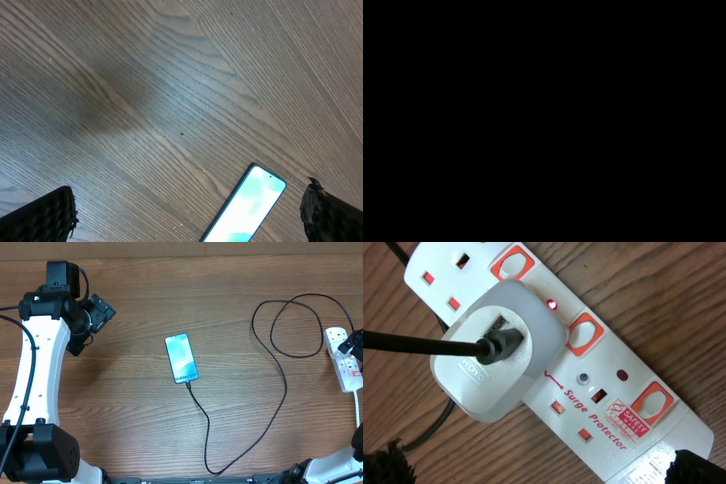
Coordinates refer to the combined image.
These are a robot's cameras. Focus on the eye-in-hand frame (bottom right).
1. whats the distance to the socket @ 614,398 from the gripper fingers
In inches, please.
2.6
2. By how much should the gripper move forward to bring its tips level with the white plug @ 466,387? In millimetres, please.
38
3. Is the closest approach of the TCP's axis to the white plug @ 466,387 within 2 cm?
No
